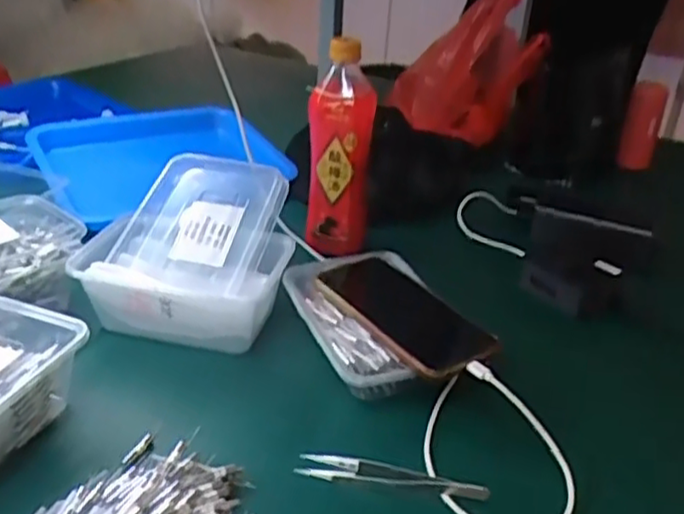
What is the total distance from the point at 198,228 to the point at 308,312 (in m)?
0.132

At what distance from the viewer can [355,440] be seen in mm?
545

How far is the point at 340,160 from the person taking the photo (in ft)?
2.233

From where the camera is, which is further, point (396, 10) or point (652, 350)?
point (396, 10)

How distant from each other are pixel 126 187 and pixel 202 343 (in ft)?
1.521

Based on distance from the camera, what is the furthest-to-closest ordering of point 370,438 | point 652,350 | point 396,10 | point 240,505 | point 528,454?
point 396,10
point 652,350
point 370,438
point 528,454
point 240,505

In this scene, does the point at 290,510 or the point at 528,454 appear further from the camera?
the point at 528,454

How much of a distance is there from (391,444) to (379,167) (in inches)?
19.83

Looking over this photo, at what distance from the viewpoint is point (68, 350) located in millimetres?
477

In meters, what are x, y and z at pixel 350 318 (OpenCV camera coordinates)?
(0.007, 0.051, 0.564)

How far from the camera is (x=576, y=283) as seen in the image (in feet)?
2.221

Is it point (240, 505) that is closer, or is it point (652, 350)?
point (240, 505)

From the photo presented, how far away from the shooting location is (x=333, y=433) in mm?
549

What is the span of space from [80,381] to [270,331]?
0.548ft

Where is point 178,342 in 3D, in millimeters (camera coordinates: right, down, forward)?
(-140, 73, 584)

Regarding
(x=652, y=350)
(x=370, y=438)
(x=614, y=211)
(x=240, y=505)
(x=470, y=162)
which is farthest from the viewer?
(x=614, y=211)

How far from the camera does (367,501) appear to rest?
443 mm

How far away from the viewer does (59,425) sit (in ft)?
1.683

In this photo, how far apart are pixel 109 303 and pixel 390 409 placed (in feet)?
0.818

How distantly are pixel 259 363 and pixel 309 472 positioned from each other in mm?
137

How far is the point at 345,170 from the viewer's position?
27.02 inches

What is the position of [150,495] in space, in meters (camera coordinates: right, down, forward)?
(-0.115, 0.143, 0.409)

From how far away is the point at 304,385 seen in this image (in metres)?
0.557
